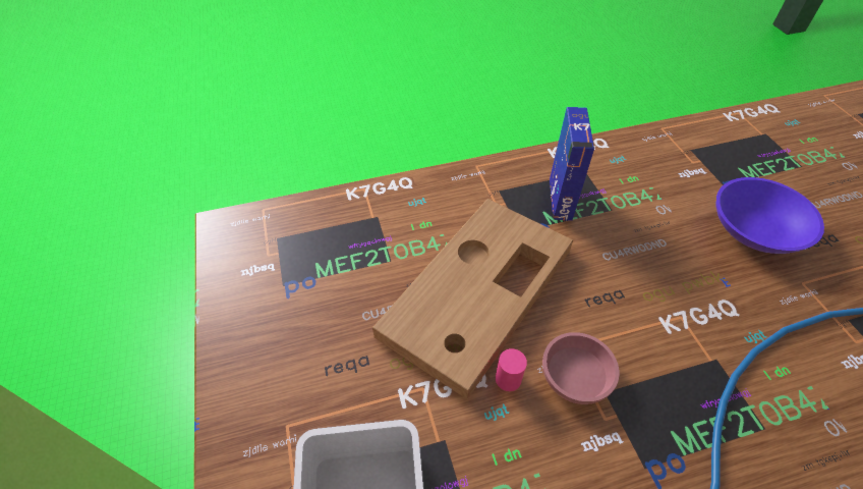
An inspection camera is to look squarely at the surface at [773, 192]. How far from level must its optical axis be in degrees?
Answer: 28
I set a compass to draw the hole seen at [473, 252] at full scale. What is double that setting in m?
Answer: 0.026
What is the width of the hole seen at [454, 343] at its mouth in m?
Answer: 0.016
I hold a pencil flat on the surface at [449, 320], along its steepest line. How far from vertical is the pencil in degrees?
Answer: 90
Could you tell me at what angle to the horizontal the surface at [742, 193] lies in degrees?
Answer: 53
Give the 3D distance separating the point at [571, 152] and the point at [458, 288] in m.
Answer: 0.138
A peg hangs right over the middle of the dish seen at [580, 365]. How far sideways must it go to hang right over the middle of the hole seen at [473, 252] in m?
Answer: 0.122
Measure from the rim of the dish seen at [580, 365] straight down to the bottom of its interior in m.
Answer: 0.012
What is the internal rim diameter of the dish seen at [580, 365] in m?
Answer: 0.047
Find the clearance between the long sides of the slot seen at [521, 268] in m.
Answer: 0.026
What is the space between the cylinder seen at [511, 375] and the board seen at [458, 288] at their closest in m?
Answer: 0.006
